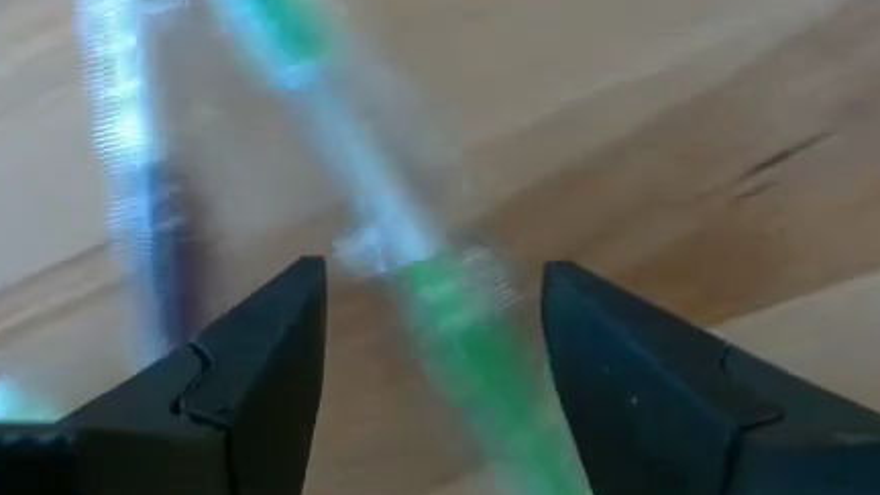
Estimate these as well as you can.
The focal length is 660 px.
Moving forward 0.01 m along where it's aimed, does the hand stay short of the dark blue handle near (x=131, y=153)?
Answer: yep
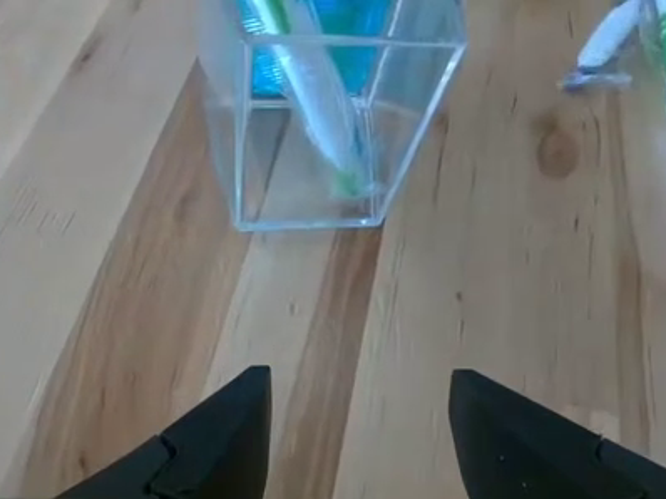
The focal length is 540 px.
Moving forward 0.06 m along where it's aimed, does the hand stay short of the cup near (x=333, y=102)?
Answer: yep
